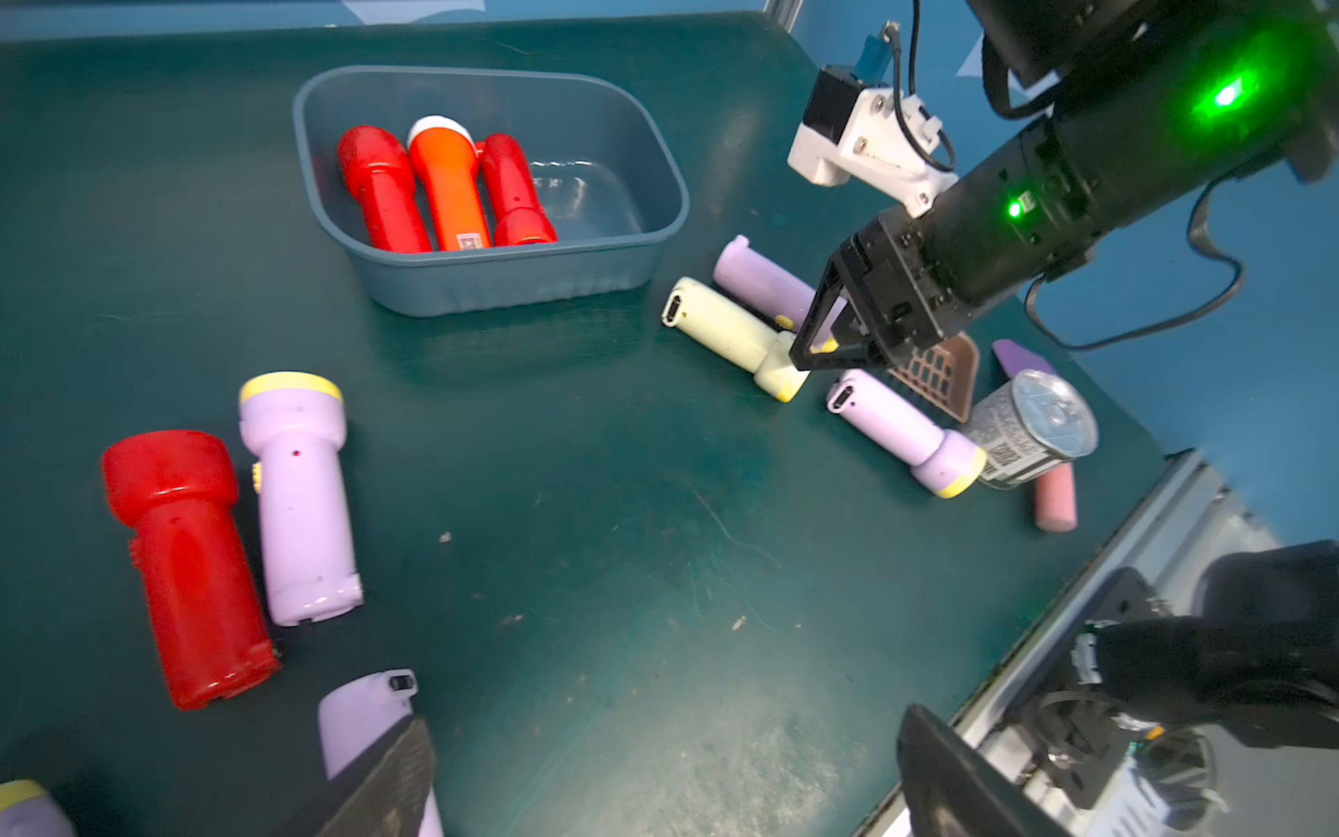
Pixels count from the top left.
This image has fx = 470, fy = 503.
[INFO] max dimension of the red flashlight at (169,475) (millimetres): 117
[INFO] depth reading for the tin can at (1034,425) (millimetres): 341
